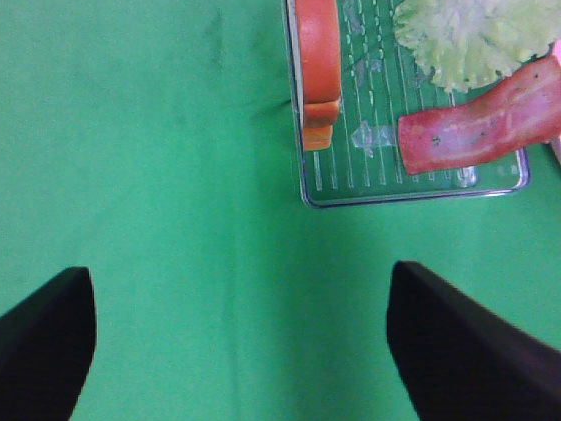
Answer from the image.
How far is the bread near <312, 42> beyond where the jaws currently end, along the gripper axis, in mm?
126 millimetres

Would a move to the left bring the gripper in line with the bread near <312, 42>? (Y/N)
N

